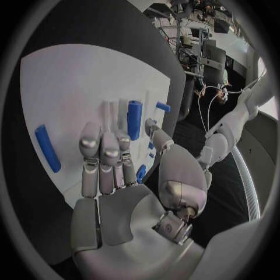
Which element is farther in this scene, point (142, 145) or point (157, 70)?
point (142, 145)

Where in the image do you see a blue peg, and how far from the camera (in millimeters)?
(134, 119), 135 millimeters

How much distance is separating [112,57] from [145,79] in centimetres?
8.8

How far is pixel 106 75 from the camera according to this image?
0.093 m

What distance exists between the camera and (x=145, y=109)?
19.1 centimetres

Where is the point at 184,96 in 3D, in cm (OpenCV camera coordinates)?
(80.6, -59.2, 113.1)

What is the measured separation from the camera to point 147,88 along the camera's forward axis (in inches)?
6.64

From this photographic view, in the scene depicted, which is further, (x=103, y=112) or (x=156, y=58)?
(x=156, y=58)

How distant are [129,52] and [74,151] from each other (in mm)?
160

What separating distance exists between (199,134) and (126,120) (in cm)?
286.1

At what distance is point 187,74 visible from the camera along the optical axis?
0.898 metres

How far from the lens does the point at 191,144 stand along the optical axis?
5.498 ft

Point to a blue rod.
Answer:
(47, 147)

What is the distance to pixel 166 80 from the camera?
23.2 centimetres

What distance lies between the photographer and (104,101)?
0.350ft

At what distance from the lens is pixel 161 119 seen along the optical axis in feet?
1.015

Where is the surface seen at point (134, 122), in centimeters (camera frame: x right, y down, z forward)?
(-0.7, -2.4, 13.7)

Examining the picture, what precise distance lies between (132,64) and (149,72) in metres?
0.056

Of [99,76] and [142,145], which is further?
[142,145]
